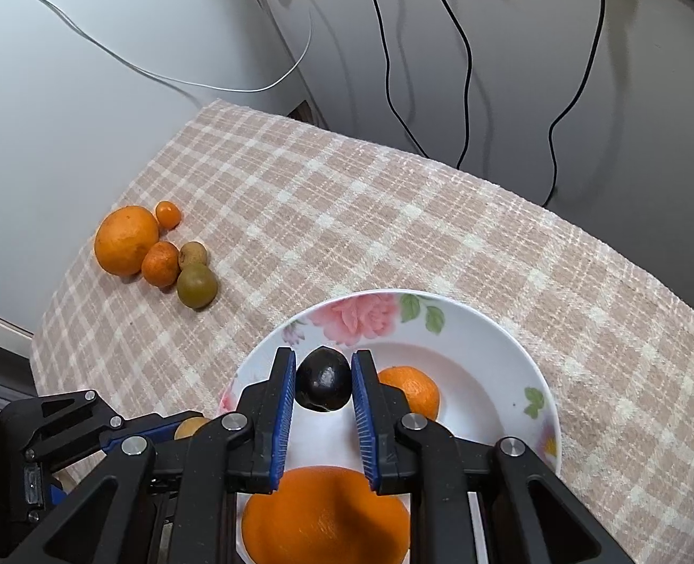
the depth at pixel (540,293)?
about 17.8 centimetres
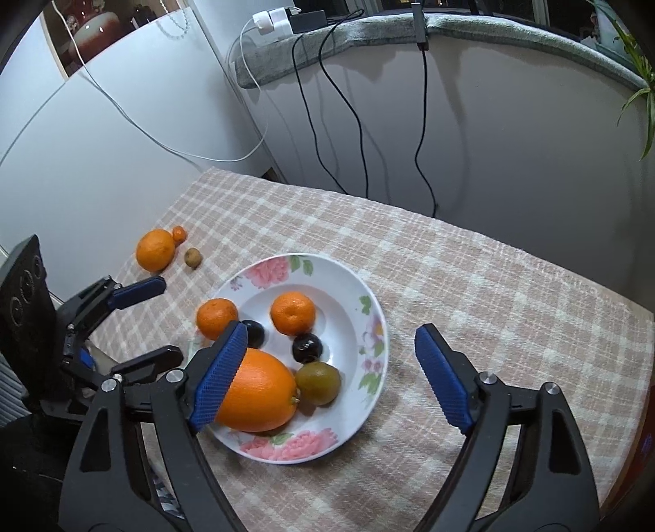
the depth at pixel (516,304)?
about 17.2 centimetres
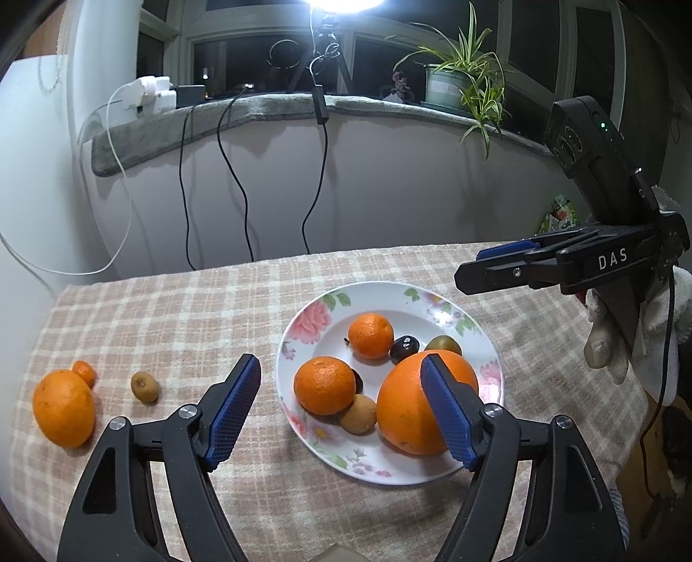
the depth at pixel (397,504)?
about 13.2 centimetres
